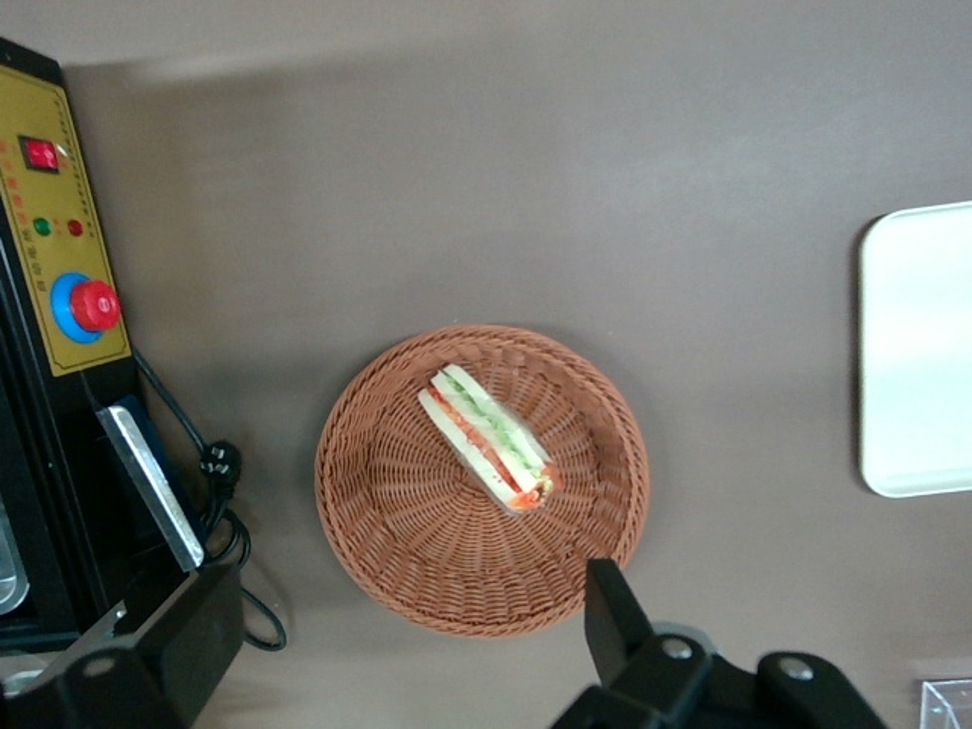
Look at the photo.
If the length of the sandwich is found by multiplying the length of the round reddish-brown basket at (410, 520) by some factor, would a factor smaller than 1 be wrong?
no
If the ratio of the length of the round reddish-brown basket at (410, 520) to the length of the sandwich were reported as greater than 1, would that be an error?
no
